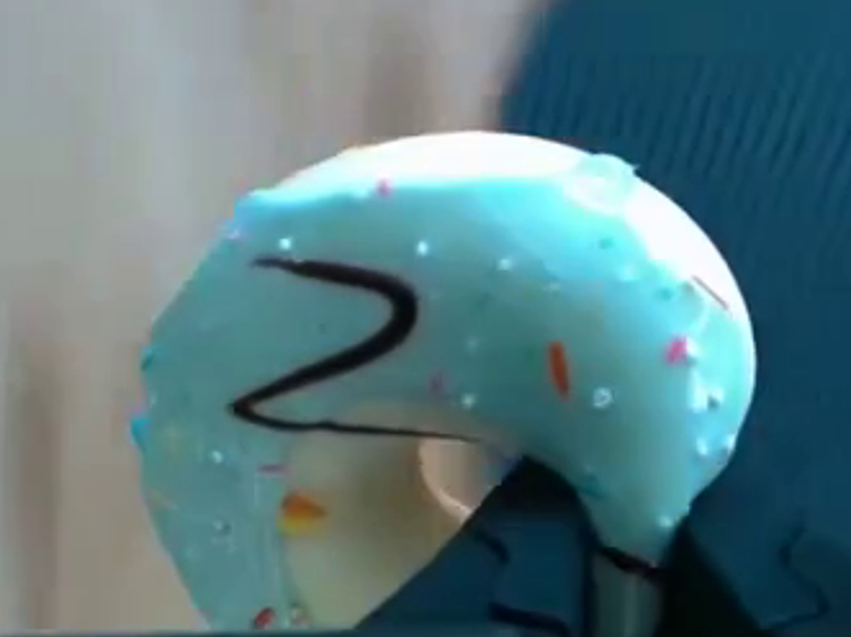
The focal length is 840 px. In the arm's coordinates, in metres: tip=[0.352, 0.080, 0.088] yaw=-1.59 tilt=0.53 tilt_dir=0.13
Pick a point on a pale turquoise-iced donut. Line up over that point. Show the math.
Pale turquoise-iced donut: at (446, 373)
Going straight down, the gripper lands at: (614, 454)
Gap right in the picture ~ -0.017 m
Gap up in the picture ~ 0.009 m
Picture right, in the arm's axes = (cos(yaw), sin(yaw)) = (cos(-1.59), sin(-1.59)) = (-0.019, -1.000)
Picture up, in the arm's axes = (-sin(yaw), cos(yaw)) = (1.000, -0.019)
Move = gap right * picture right + gap up * picture up = -0.017 * (-0.019, -1.000) + 0.009 * (1.000, -0.019) = (0.009, 0.017) m
New position = tip + move = (0.352, 0.080) + (0.009, 0.017) = (0.361, 0.097) m
Distance to move = sqrt(0.009**2 + 0.017**2) = 0.019 m
Lined up already (within 0.02 m)? 0.019 < 0.02, so yes
